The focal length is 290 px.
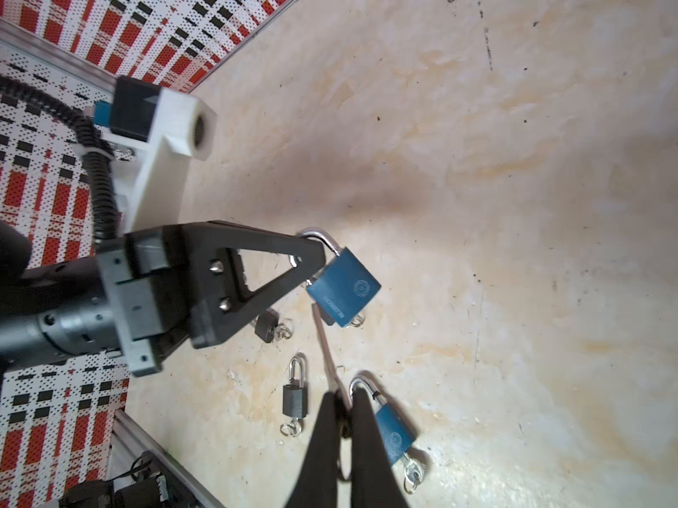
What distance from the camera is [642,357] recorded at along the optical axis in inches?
6.59

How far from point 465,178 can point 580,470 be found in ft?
0.664

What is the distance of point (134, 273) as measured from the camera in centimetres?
13.4

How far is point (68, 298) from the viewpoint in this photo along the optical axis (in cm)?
15.7

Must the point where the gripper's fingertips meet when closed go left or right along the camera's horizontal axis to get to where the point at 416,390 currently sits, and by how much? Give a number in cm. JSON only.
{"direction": "right", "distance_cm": 6.8}

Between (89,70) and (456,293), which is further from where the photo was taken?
(89,70)

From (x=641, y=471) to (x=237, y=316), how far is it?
0.244 metres

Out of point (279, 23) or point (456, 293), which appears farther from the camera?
point (279, 23)

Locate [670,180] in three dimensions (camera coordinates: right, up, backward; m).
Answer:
(0.199, 0.041, -0.169)

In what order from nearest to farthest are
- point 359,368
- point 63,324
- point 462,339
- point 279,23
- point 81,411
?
1. point 63,324
2. point 462,339
3. point 359,368
4. point 279,23
5. point 81,411

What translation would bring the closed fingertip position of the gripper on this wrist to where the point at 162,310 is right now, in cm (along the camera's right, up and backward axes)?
(-8.4, 2.3, -4.3)

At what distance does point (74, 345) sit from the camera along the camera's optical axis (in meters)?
0.163

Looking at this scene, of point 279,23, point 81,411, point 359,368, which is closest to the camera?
point 359,368

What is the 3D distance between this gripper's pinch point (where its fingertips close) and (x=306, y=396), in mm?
249

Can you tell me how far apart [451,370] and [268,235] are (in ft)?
0.578

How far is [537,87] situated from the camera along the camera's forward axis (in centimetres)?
21.9

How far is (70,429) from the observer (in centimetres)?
62.8

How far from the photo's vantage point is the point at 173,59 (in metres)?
0.649

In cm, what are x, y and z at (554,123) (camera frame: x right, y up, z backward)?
(16.0, 9.1, -20.9)

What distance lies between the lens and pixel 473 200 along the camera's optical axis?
0.238 meters

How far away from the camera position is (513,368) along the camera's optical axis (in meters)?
0.206

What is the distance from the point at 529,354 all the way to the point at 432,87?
236mm

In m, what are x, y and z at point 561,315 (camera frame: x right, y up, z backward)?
(0.151, -0.039, -0.193)

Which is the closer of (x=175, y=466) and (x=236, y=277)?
(x=236, y=277)

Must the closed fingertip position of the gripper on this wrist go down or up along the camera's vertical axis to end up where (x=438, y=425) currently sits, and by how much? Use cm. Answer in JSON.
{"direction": "down", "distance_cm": 8.1}

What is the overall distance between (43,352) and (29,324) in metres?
0.018

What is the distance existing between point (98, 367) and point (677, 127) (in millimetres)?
968
